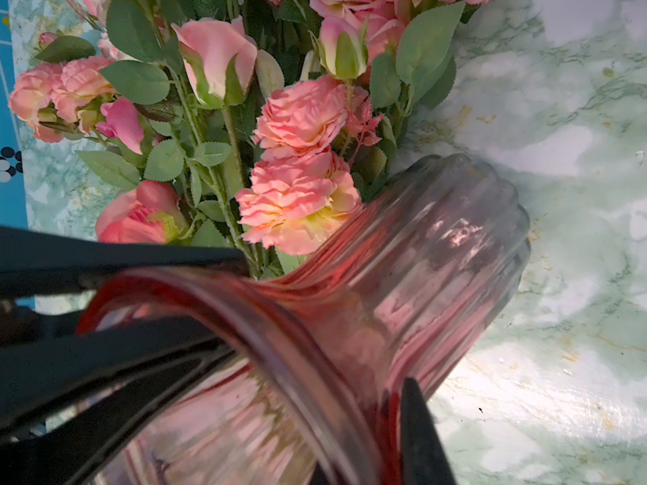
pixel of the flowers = column 302, row 129
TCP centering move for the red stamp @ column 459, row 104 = Not visible.
